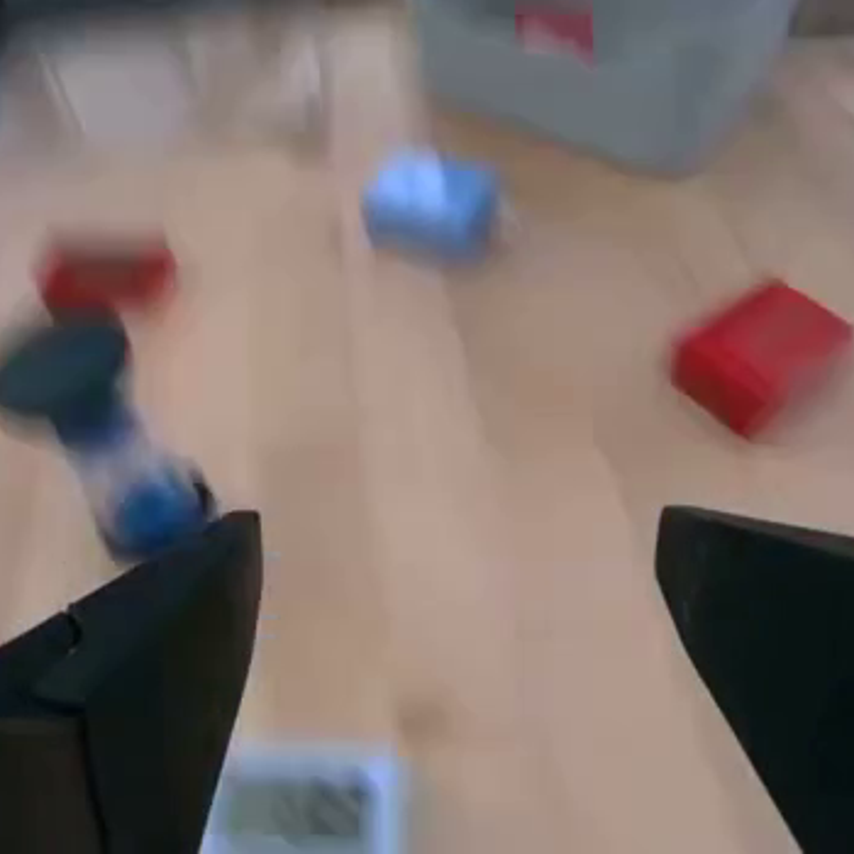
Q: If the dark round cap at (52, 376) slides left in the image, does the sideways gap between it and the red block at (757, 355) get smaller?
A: no
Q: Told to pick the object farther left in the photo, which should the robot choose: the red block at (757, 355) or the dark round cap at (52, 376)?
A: the dark round cap
